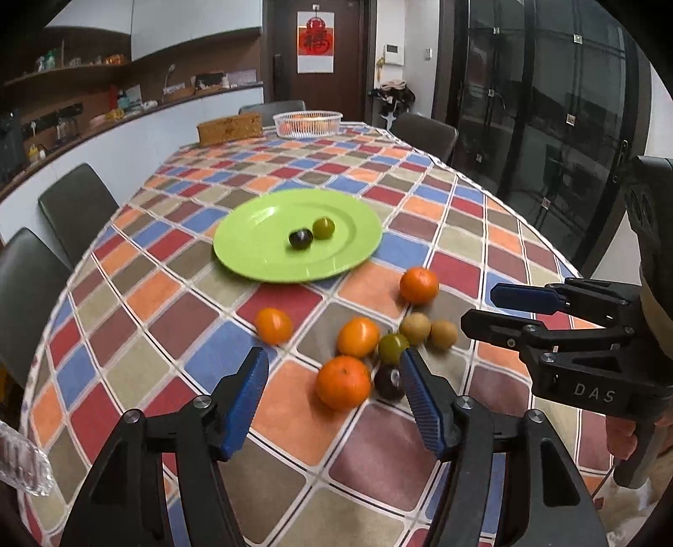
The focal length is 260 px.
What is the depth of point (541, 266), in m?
0.315
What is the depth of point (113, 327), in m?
0.221
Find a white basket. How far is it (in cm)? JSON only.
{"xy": [305, 124], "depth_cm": 77.3}
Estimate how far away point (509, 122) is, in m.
1.052
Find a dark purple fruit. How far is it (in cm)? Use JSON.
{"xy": [386, 381], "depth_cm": 17.7}
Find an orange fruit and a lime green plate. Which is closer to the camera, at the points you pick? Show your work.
Orange fruit: at (342, 381), depth ~ 16.5 cm
Lime green plate: at (251, 244), depth ~ 31.8 cm
Comparison: 16.5 < 31.8
Closer to the camera: orange fruit
